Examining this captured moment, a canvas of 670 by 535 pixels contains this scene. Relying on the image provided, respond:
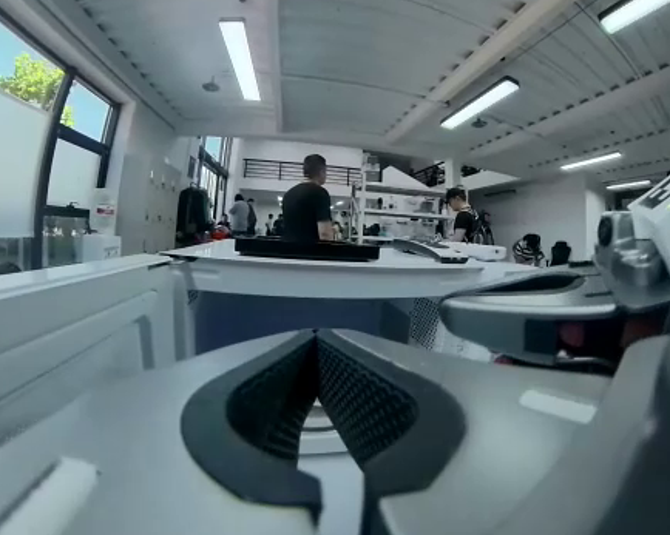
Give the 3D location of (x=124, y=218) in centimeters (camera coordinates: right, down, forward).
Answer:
(-259.3, -49.7, 219.6)

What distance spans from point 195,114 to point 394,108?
321.5 cm

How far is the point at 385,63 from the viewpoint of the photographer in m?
1.832

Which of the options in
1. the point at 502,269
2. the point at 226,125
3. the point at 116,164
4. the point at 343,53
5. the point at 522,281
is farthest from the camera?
the point at 226,125

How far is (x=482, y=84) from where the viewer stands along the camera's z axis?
1942mm

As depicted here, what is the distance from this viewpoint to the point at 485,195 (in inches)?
172.27

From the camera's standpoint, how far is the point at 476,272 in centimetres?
25.3

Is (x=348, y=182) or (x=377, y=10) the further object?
(x=348, y=182)

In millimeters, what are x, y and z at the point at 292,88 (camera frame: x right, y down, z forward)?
(-515, -2214, 2325)

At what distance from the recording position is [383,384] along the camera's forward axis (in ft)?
0.250

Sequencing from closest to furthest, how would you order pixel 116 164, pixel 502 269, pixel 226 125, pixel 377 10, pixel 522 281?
pixel 522 281 < pixel 502 269 < pixel 377 10 < pixel 116 164 < pixel 226 125

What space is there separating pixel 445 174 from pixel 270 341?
14.836 ft

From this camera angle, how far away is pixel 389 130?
3.409 metres

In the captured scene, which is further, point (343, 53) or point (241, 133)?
point (241, 133)

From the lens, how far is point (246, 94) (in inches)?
75.89

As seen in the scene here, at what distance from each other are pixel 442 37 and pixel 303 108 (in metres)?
2.085

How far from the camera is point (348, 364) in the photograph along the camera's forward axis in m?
0.093

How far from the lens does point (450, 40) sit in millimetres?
1388

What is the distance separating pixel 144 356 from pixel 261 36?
2580 millimetres

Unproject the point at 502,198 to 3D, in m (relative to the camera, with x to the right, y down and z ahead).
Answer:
(3.588, -1.329, 4.242)

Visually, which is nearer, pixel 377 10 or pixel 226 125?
pixel 377 10

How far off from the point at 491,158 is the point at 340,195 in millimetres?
3055

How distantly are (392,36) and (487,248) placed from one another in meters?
2.332
